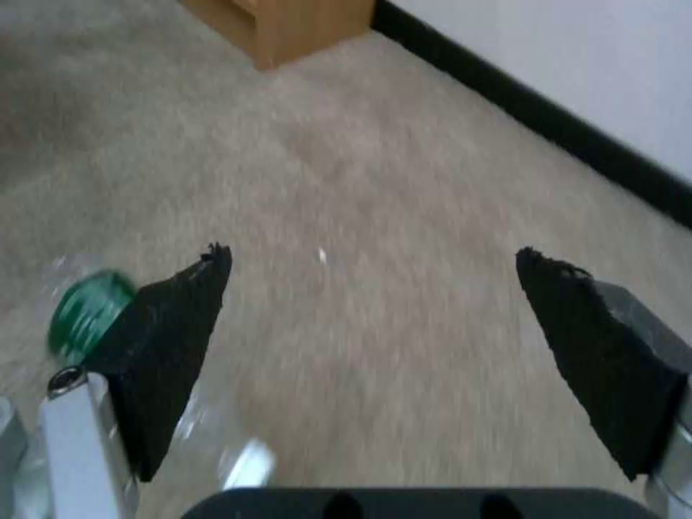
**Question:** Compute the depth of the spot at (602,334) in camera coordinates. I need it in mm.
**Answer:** 85 mm

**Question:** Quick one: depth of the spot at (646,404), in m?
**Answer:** 0.074 m

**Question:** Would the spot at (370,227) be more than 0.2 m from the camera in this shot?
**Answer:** Yes

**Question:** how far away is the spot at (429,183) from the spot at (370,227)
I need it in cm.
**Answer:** 12.3 cm

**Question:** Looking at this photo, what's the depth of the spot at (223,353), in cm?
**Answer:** 27.6 cm

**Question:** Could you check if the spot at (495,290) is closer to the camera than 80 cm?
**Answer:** Yes

